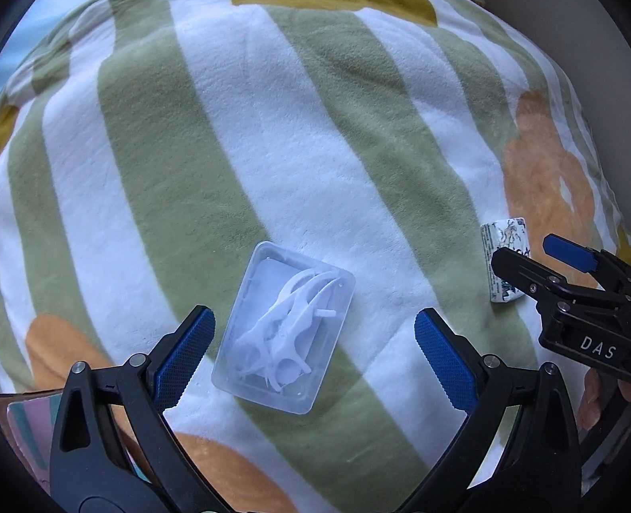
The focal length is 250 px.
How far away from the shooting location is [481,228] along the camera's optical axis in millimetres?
160

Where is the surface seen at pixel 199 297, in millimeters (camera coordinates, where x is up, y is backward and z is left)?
(-23, -122, 63)

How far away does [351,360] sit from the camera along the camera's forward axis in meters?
0.133

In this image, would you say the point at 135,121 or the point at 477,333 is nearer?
the point at 135,121

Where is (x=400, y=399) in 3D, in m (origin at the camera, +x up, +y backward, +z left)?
(-0.093, -0.132, -0.054)

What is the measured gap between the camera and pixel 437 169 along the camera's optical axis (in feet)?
0.495

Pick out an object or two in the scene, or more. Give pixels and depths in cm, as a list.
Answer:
- pack (512, 235): 14.6 cm

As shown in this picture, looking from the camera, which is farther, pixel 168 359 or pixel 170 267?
pixel 170 267

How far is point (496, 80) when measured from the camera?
0.498ft

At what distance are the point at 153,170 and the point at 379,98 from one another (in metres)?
0.154

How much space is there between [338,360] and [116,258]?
145mm

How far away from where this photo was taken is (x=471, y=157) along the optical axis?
0.161 m

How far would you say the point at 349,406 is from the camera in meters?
0.128

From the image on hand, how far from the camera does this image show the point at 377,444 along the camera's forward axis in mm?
123

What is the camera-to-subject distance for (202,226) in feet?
0.407

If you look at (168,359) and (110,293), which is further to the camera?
(110,293)

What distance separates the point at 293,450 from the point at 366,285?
115mm

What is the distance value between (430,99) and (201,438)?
0.290 meters
